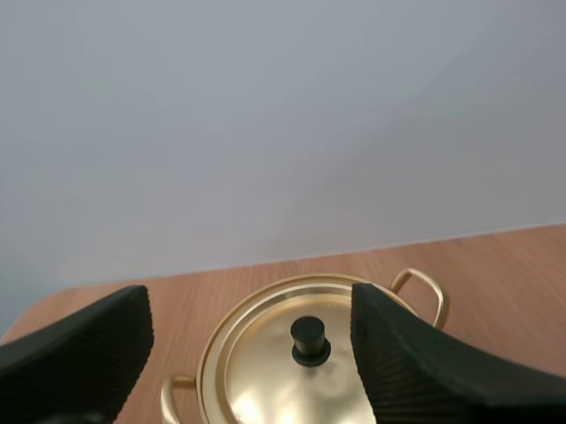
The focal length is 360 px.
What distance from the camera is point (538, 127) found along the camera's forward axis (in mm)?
376

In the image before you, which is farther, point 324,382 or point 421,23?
point 421,23

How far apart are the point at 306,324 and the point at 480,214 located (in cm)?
31.2

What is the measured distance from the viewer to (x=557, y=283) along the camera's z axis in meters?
0.35

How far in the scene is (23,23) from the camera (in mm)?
295

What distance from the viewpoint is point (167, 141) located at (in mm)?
364

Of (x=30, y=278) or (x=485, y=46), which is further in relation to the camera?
(x=30, y=278)

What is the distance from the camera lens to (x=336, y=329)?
0.27 meters

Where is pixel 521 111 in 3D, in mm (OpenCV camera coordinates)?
(248, -105, 366)

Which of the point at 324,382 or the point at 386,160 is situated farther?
the point at 386,160

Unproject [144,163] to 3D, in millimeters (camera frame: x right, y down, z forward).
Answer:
(-144, -51, 376)

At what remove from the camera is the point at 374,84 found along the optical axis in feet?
1.13

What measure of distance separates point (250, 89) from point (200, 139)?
0.07 m

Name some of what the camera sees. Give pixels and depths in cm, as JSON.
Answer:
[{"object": "black knob", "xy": [310, 338], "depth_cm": 23.2}]

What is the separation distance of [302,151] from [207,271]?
0.18 m

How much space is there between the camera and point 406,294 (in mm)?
367

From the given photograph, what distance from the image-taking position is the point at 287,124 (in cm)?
36.2

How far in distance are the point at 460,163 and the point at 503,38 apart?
130 mm
